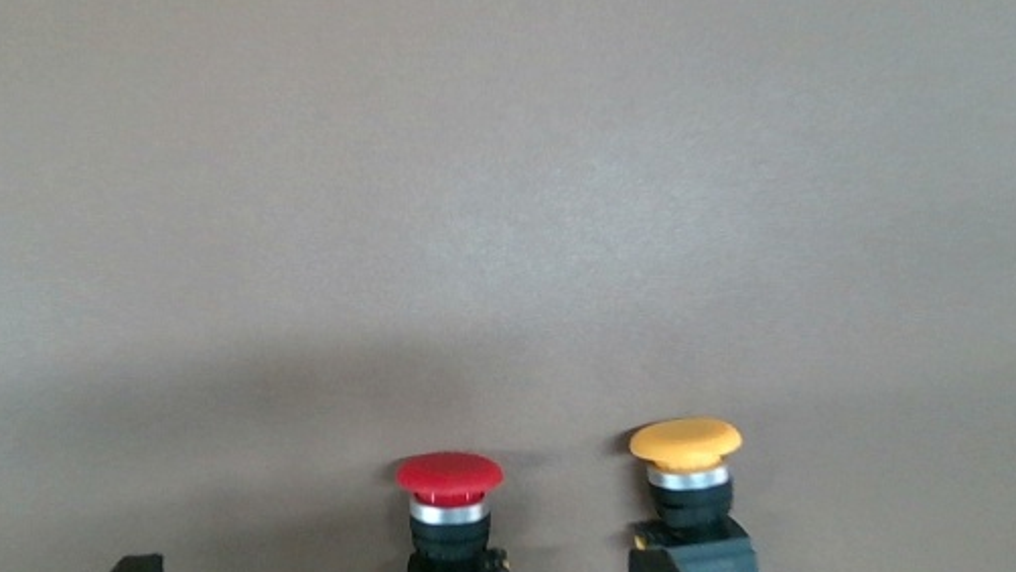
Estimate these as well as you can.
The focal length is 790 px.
<question>What is the distance between the camera and the red cap? Answer in inches.</question>
<answer>10.8 in</answer>
<question>Give me the depth of the yellow-orange-capped button. Answer in inches.</question>
<answer>10.8 in</answer>
<question>Quick check: how far is the red cap at pixel (447,479) from the yellow-orange-capped button at pixel (684,443)? Answer in inches.</question>
<answer>3.3 in</answer>
<question>Let me know the length of the yellow-orange-capped button. Answer in inches.</question>
<answer>1.5 in</answer>
